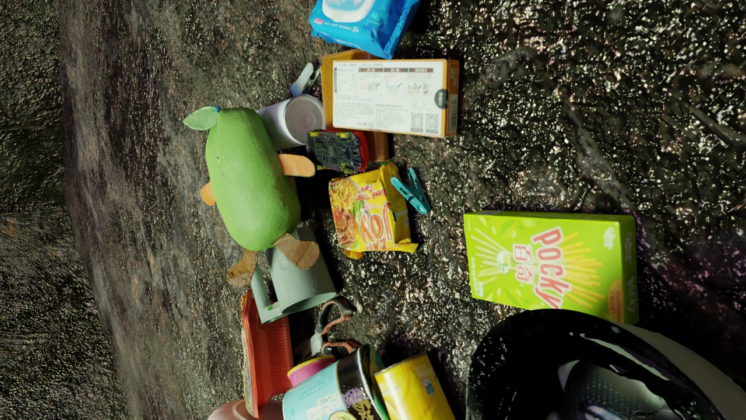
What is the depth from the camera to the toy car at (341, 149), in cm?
63.8
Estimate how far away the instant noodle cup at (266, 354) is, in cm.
86.9
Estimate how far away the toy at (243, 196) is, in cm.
71.7
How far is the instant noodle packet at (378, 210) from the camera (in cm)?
64.5
